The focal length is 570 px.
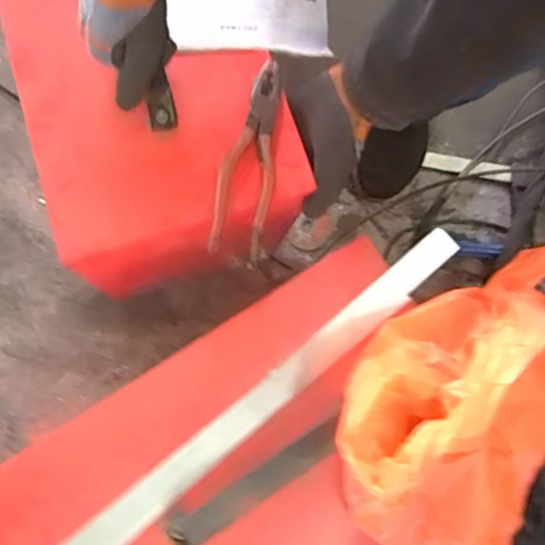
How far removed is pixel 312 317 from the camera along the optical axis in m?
0.54

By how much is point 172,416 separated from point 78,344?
377 mm

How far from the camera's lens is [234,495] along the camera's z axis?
1.580 feet

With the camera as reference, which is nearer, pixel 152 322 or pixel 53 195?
pixel 53 195

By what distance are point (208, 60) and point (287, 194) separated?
0.16 m

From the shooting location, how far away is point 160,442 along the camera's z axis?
520 mm

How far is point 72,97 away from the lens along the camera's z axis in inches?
20.11

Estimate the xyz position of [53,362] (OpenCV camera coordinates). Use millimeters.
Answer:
(-326, 132, 841)

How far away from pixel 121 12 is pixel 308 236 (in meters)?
0.53

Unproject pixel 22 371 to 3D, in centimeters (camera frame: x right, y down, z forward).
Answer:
(-37.1, 14.5, 83.6)

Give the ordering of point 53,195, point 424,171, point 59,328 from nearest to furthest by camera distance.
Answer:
point 53,195 < point 59,328 < point 424,171

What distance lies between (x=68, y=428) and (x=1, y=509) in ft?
0.28

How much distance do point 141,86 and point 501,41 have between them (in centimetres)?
28.7

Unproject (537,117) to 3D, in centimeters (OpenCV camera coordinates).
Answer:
(44.1, -26.1, 96.8)

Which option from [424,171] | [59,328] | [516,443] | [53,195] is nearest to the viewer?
[516,443]

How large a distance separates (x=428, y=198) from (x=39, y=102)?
0.63 metres

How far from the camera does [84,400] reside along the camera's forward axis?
0.85 metres

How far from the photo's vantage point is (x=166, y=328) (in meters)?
0.86

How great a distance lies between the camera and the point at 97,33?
0.46 meters

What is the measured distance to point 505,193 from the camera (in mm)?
938

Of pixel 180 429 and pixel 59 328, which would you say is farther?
pixel 59 328

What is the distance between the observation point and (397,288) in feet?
1.80
